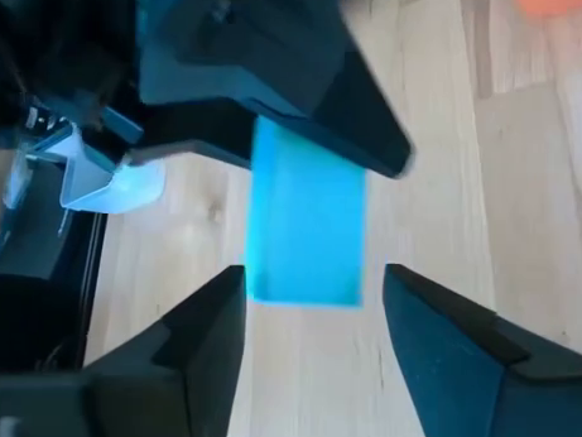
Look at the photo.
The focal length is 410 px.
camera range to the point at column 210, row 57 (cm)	9
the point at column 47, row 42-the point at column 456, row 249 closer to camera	point at column 47, row 42
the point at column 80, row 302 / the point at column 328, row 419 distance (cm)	40
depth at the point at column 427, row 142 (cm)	30
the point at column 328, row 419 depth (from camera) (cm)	29
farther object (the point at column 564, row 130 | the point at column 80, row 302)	point at column 80, row 302
